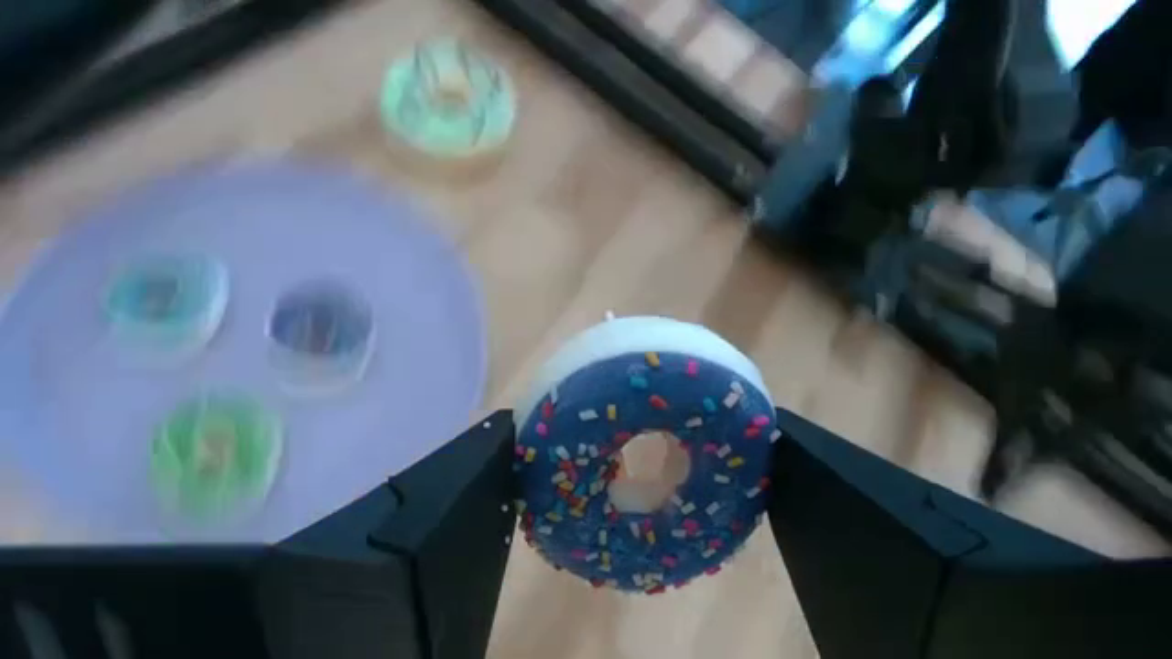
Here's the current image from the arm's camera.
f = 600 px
Which way, left or right, should the blue mini donut located at x=649, y=390 be dragged across the image to reach the lilac plate located at x=290, y=220?
Left.
Seen from the wrist camera, is moving the green mini donut located at x=217, y=438 toward the blue mini donut located at x=649, y=390 a move to the right or to the left?
Right.
Is the green mini donut located at x=217, y=438 farther from the camera than the blue mini donut located at x=649, y=390? Answer farther if so, closer if not.
Farther.
I need the image direction: is the lilac plate located at x=290, y=220 up or down from the green mini donut located at x=217, y=438 in this shot?
Up.
Is the blue mini donut located at x=649, y=390 less than 3 cm wide from edge to edge? Yes or no?
No.
